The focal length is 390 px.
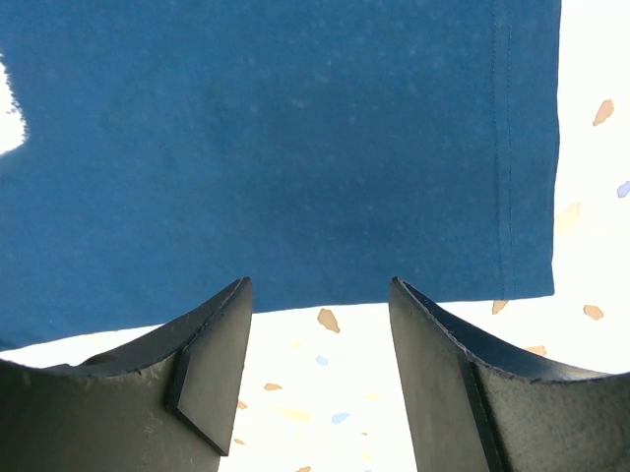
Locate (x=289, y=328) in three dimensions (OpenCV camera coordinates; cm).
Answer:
(-2.1, 5.4, 24.1)

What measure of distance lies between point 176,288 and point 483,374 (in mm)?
208

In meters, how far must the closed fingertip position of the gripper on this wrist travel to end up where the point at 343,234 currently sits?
0.07

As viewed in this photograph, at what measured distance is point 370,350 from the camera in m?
0.24

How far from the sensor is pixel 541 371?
6.4cm

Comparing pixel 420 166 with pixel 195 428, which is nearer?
pixel 195 428

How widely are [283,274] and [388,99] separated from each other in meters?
0.11

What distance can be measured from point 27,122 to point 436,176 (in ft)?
0.71

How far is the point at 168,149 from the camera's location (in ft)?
0.66

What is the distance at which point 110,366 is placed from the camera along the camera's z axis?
68 millimetres

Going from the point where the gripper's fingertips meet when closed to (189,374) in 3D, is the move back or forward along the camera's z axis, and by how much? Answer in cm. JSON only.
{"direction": "back", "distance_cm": 6.9}

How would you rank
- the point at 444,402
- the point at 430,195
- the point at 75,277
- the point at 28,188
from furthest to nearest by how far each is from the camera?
the point at 75,277
the point at 28,188
the point at 430,195
the point at 444,402

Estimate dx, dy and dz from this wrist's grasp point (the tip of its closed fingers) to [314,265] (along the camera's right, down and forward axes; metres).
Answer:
(-0.003, -0.005, 0.071)

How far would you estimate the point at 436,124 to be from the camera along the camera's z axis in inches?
7.28

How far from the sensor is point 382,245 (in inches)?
8.35

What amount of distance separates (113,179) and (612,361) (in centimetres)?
30.8

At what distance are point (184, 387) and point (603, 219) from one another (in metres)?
0.21

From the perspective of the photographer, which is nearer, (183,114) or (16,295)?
(183,114)

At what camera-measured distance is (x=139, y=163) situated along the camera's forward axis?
0.21m

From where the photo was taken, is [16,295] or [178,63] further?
[16,295]

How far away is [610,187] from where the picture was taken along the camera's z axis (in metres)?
0.19

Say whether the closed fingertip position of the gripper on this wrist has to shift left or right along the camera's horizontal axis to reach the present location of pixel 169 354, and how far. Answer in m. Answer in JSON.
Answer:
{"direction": "left", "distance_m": 0.029}

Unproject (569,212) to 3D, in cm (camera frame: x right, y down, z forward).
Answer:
(12.8, -1.5, 19.8)

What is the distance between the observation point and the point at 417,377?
10.5 cm

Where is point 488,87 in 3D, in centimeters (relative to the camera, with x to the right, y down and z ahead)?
(7.6, -7.1, 17.7)

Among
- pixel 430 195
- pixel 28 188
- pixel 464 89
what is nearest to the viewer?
pixel 464 89
